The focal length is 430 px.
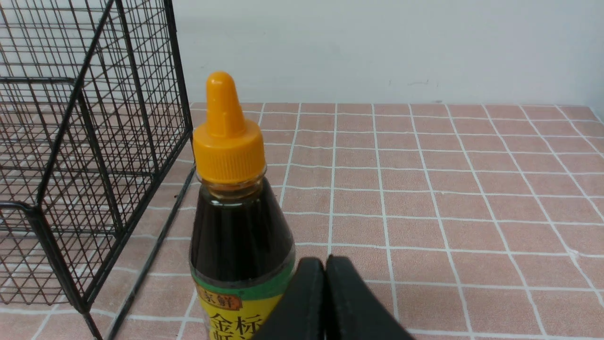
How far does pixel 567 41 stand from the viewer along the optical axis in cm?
52.7

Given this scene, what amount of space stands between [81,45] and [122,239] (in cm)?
36.4

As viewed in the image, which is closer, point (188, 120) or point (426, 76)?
point (188, 120)

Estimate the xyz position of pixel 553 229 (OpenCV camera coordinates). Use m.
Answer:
(0.212, 0.046, 0.377)

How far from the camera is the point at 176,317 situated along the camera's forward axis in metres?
0.298

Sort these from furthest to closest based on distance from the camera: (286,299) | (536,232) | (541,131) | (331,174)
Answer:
(541,131)
(331,174)
(536,232)
(286,299)

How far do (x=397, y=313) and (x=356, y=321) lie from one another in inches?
9.21

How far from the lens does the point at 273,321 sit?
83 millimetres

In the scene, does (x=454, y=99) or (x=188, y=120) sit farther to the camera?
(x=454, y=99)

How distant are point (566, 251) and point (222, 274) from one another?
0.961 ft

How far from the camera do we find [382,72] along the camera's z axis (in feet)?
1.833

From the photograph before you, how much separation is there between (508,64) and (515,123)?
2.99 inches

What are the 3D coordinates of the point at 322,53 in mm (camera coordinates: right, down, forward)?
(15, -159, 546)

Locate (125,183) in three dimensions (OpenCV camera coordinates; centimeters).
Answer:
(-19.1, 0.6, 44.0)

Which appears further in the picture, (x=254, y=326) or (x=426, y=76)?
(x=426, y=76)

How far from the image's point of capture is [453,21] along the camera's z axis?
0.517 m

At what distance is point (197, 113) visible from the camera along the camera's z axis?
1.866ft

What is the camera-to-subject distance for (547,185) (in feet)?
1.420

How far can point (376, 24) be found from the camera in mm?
522

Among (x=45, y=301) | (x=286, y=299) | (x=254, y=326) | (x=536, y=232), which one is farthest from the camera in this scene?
(x=536, y=232)

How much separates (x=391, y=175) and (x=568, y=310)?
19.9 centimetres

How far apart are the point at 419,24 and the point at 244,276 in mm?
422

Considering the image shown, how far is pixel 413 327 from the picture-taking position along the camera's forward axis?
11.48 inches
